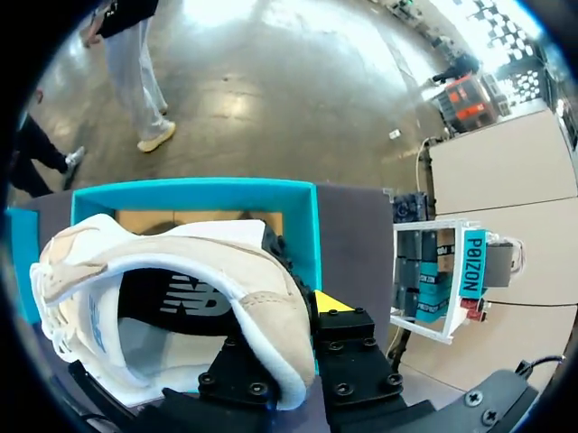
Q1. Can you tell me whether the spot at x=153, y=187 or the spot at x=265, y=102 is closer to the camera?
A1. The spot at x=153, y=187.

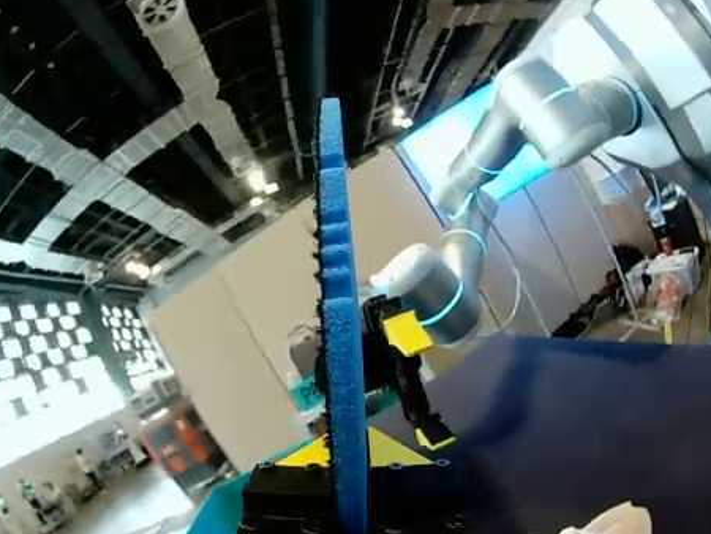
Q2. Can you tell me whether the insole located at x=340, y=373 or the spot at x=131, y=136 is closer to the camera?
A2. The insole located at x=340, y=373.

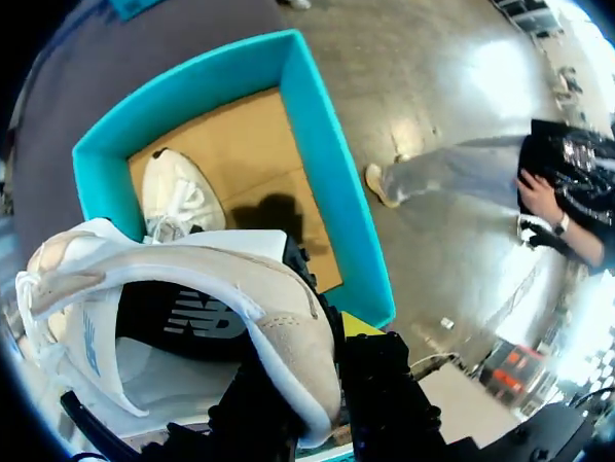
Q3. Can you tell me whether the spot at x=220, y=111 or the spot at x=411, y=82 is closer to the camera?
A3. The spot at x=220, y=111.

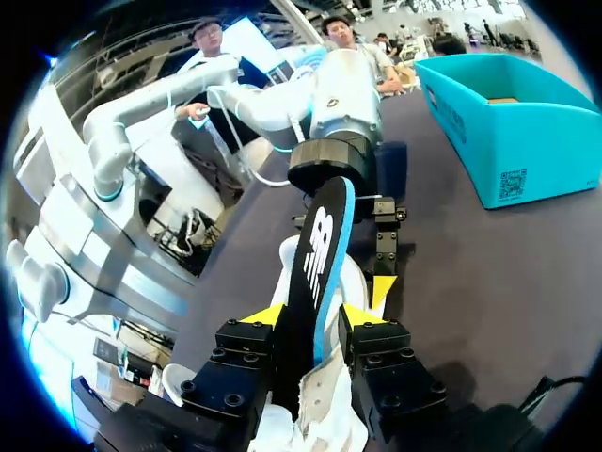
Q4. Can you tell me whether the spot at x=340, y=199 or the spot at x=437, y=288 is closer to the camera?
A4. The spot at x=340, y=199.

